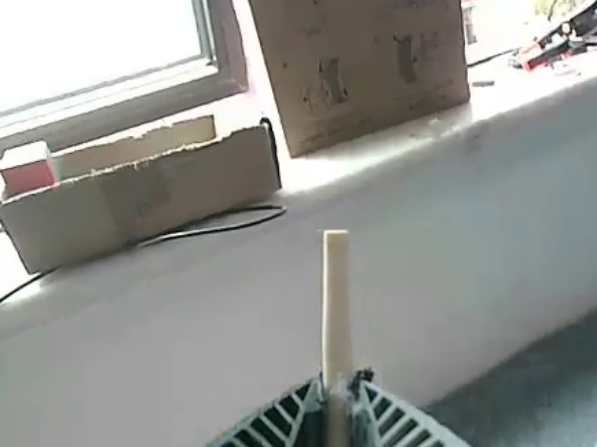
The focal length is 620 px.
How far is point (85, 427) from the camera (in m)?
0.466
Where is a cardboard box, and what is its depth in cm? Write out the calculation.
Location: (127, 191)
Edges: (4, 228), (273, 145)
Span in the image = sqrt((273 - 4)^2 + (228 - 145)^2) = 282 px
Real span: about 18.1 cm
Distance from the camera = focal length * real span / span in the image = 620 * 18.1 / 282 = 39.8 cm
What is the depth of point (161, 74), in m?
0.777
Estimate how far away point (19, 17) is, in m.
0.669
